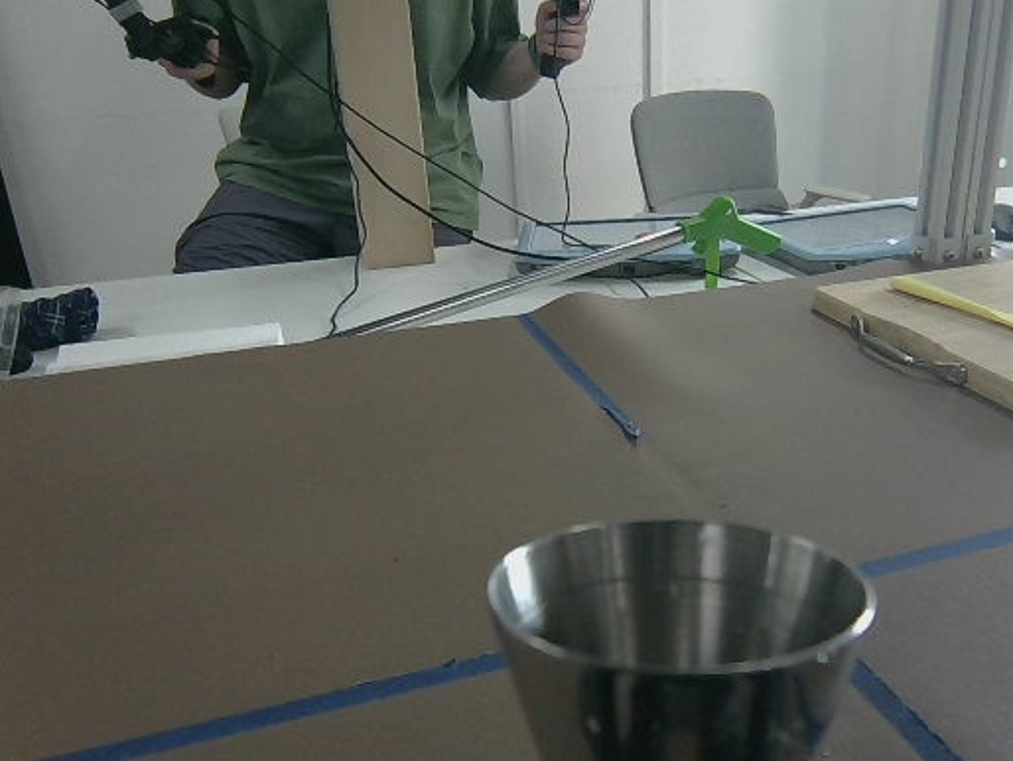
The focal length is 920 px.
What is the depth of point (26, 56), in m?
2.054
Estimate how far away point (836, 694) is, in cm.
17.3
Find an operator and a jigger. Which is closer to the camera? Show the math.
Operator: at (282, 79), depth: about 144.5 cm
Jigger: at (680, 677), depth: about 15.5 cm
Comparison: 15.5 < 144.5
Answer: jigger
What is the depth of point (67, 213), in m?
2.198
